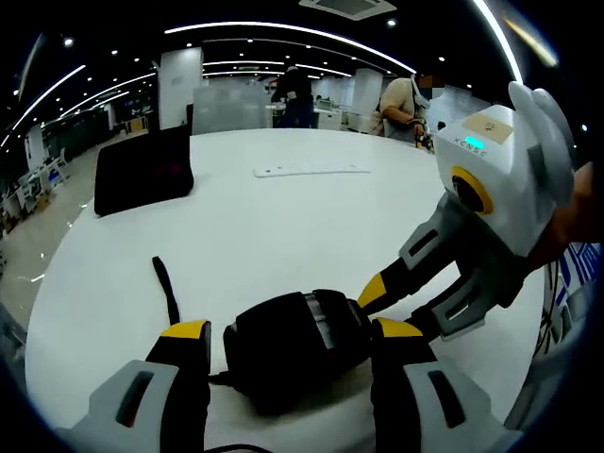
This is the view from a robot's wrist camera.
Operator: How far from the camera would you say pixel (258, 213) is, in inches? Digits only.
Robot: 12.2
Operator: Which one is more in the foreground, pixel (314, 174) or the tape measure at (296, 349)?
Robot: tape measure at (296, 349)
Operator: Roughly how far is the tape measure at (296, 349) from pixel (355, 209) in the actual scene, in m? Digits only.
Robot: 0.309
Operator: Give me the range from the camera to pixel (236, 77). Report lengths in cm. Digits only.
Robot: 458.1
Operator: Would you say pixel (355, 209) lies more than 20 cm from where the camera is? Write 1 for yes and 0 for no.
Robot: 1
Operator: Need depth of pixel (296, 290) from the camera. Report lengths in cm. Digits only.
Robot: 20.6
